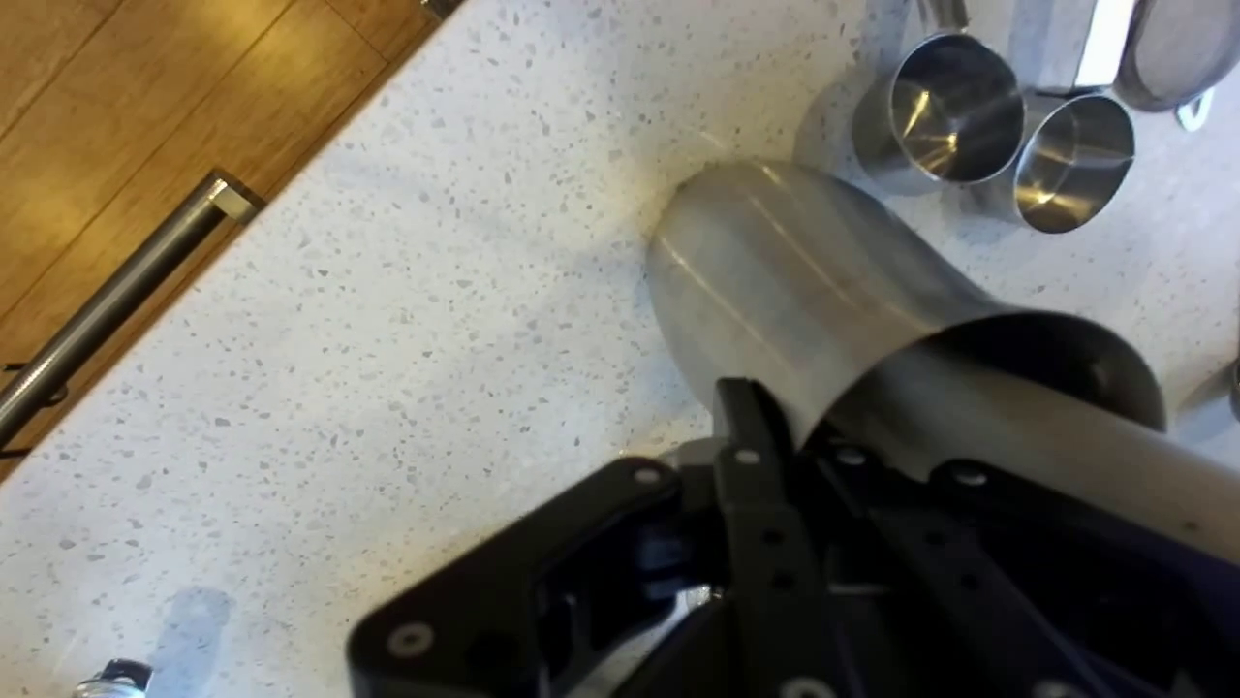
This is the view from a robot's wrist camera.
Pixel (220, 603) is 0 cm above the counter.
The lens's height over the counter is 26 cm.
